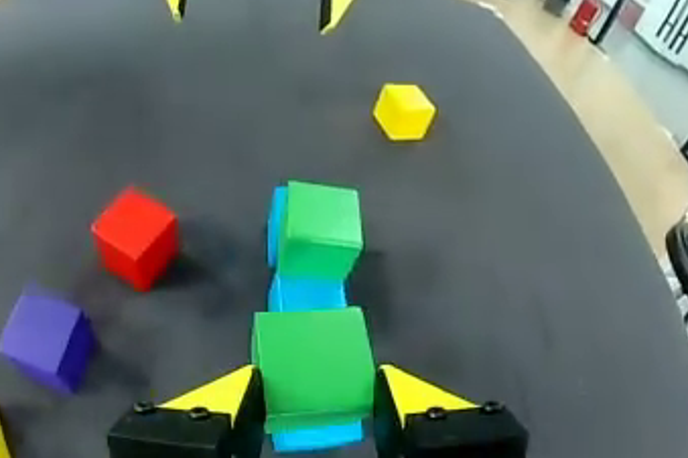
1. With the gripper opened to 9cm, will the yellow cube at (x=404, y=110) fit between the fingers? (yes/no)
yes
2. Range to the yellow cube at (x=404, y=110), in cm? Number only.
29.2
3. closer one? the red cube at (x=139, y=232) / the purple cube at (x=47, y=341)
purple cube
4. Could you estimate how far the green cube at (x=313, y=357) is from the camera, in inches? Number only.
4.1
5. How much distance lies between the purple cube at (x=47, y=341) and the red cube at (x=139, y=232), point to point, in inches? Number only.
2.5
